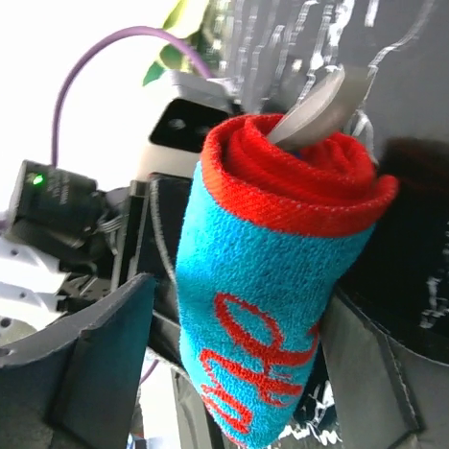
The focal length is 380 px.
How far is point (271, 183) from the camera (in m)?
0.099
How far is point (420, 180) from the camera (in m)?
0.116
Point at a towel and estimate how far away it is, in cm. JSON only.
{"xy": [278, 223], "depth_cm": 9.8}
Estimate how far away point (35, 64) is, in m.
0.564
